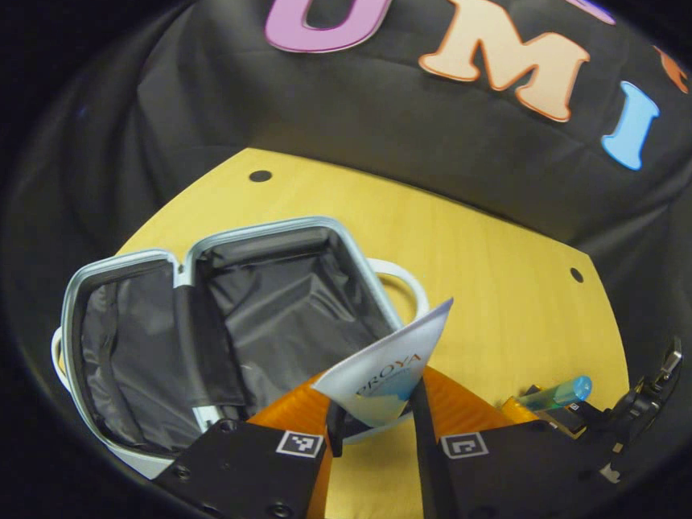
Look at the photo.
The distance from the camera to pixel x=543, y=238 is 53.9 centimetres.
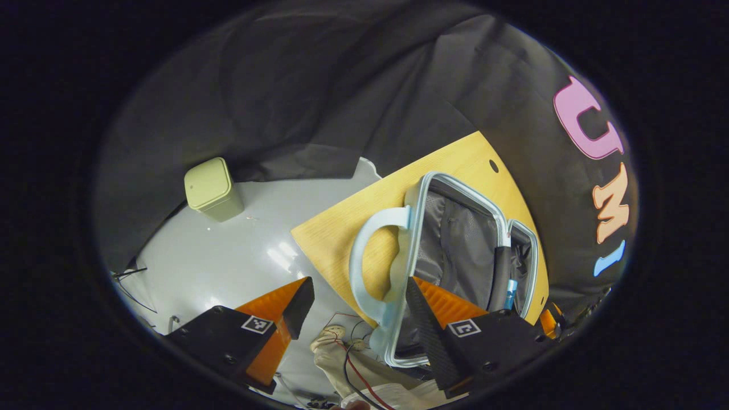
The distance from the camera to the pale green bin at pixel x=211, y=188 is 46.9 centimetres.
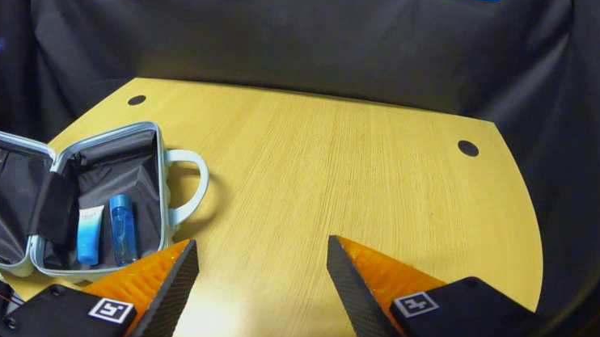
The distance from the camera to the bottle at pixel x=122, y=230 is 30.1 centimetres.
